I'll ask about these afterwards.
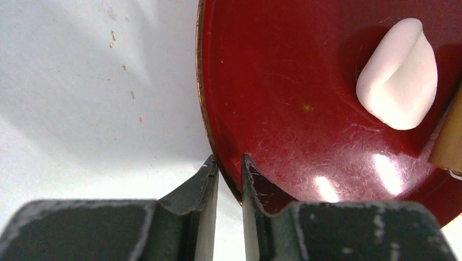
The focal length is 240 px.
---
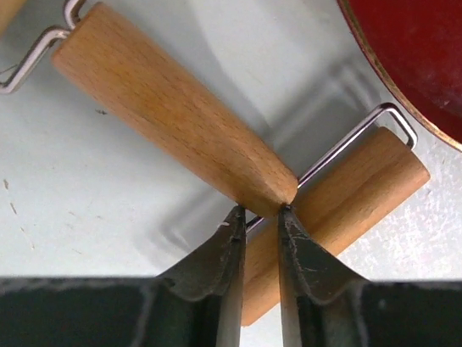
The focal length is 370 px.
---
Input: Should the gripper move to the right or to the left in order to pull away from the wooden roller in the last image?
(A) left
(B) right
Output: (B) right
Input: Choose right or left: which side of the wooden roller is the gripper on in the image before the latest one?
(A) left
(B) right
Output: (A) left
